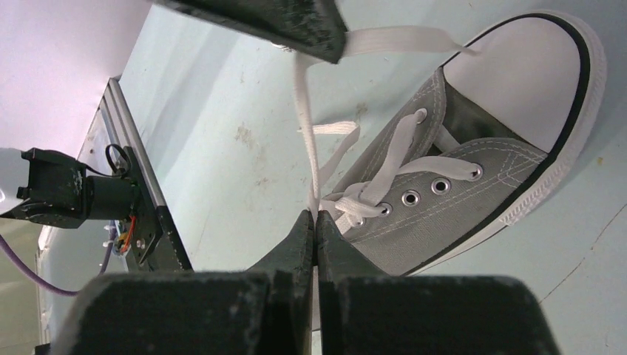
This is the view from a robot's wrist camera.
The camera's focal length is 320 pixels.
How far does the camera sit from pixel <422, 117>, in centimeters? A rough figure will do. ~17 cm
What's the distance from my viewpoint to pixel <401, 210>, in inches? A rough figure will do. ~7 in
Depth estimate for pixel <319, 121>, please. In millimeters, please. ~281 mm
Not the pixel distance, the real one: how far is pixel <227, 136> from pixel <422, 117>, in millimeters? ~250 mm
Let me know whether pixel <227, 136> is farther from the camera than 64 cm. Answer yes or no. No
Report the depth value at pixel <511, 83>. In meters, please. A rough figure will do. ~0.15 m
